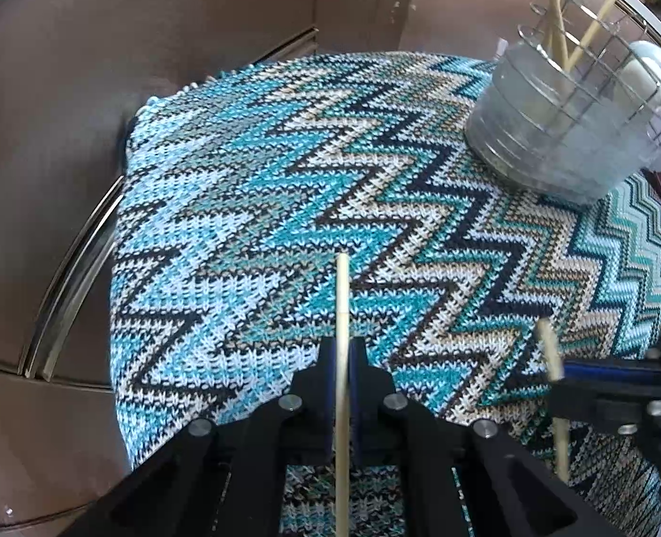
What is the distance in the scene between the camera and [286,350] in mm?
126

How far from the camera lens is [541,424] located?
111 mm

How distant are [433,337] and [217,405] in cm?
10.6

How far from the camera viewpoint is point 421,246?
5.79 inches

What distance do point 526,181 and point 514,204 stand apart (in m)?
0.02

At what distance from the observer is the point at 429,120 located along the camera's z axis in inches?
7.31

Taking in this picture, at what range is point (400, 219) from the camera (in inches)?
5.98

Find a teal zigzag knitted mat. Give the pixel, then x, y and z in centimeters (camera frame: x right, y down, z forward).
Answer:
(300, 186), at (-1.7, -4.5, 15.8)

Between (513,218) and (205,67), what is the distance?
0.30 meters

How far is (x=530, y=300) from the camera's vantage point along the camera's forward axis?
138mm

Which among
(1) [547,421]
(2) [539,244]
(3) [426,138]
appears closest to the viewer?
(1) [547,421]

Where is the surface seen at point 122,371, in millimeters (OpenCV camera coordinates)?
(-109, 53, 117)

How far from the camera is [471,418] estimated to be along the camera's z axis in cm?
11.5

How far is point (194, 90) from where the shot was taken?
0.630 feet

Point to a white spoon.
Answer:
[647,72]

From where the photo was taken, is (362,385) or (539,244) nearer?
(362,385)

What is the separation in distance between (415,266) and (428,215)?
0.107 feet

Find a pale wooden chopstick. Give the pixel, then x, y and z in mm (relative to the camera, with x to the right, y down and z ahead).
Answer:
(343, 291), at (6, 10, 131)

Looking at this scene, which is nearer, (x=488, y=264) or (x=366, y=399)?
(x=366, y=399)

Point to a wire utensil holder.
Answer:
[561, 139]

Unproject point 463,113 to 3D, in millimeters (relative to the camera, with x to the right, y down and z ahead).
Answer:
(105, -124, 192)

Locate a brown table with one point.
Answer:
[62, 91]
